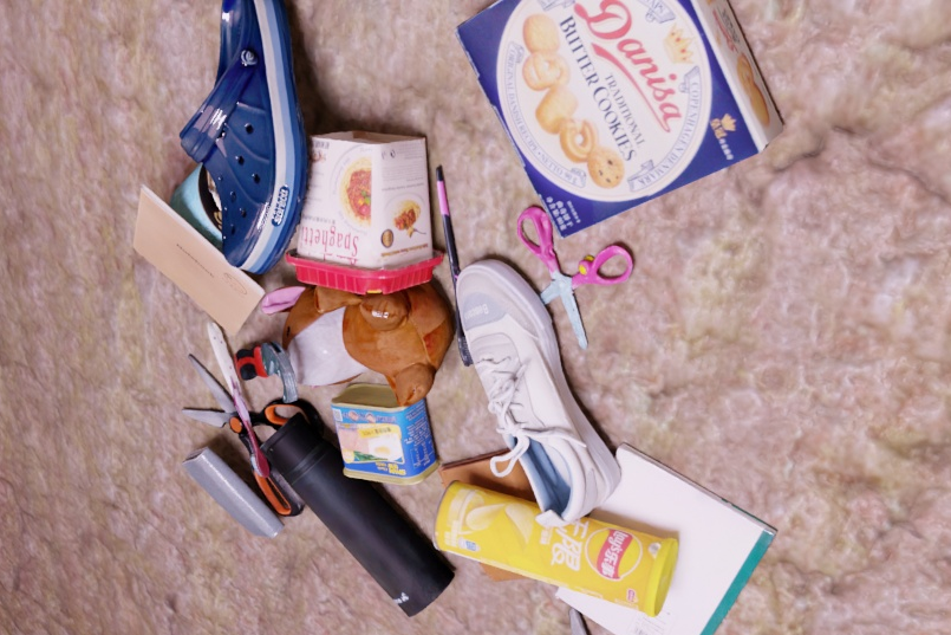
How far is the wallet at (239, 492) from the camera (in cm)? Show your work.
Edges: (192, 454), (275, 537)
Physical size across the line of sight ≈ 13.9 cm
Apparent size = √((275 - 192)² + (537 - 454)²) = 117 px
Focal length ≈ 1080 px
Depth = focal length × physical size / apparent size = 1080 × 13.9 / 117 = 128.3 cm
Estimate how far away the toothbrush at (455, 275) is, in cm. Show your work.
Edges: (438, 165), (467, 366)
Physical size across the line of sight ≈ 18.1 cm
Apparent size = √((467 - 438)² + (366 - 165)²) = 203 px
Depth = focal length × physical size / apparent size = 1080 × 18.1 / 203 = 96.3 cm
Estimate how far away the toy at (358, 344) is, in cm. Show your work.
Edges: (281, 344), (453, 339)
Physical size across the line of sight ≈ 16.3 cm
Apparent size = √((453 - 281)² + (344 - 339)²) = 172 px
Depth = focal length × physical size / apparent size = 1080 × 16.3 / 172 = 102.3 cm
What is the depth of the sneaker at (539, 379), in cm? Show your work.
Edges: (464, 268), (578, 519)
Physical size across the line of sight ≈ 23.8 cm
Apparent size = √((578 - 464)² + (519 - 268)²) = 276 px
Depth = focal length × physical size / apparent size = 1080 × 23.8 / 276 = 93.1 cm
